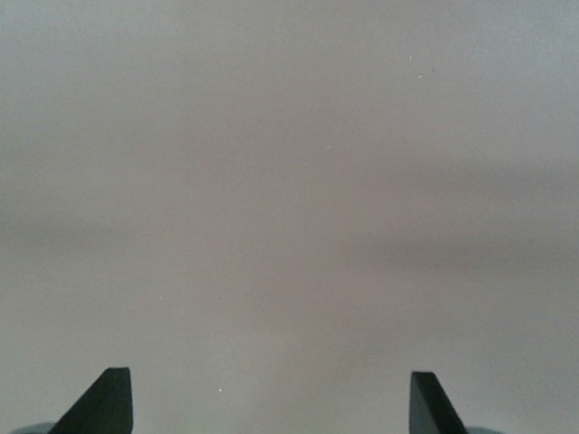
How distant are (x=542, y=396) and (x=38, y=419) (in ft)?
2.315

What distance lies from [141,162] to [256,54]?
0.179 meters

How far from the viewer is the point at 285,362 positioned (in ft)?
2.093

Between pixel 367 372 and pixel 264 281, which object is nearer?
pixel 264 281

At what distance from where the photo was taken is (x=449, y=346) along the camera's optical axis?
2.064 feet

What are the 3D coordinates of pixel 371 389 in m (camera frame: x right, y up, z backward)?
(0.113, -0.237, -0.652)

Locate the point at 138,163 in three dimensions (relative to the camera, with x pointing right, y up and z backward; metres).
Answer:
(-0.173, 0.061, -0.549)

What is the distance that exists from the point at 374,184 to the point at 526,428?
1.438 ft

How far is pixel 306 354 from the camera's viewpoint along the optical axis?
0.634 m

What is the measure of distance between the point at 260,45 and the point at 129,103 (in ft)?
0.518

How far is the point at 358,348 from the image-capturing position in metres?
0.631

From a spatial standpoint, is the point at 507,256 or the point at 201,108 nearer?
the point at 201,108

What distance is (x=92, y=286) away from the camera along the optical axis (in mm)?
601

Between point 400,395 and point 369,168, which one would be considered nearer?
point 369,168

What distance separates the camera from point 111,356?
63.5cm

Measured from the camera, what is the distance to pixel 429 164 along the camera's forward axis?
547 mm

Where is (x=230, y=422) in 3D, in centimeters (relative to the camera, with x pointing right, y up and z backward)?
(-8.3, -28.8, -67.2)

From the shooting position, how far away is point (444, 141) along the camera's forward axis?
539 mm

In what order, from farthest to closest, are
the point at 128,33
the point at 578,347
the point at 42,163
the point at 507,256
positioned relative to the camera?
the point at 578,347 → the point at 507,256 → the point at 42,163 → the point at 128,33

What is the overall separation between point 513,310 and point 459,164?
0.710ft

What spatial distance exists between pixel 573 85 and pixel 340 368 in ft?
1.478

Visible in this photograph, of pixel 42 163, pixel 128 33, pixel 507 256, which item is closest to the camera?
pixel 128 33

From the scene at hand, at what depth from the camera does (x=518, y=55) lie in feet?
1.662
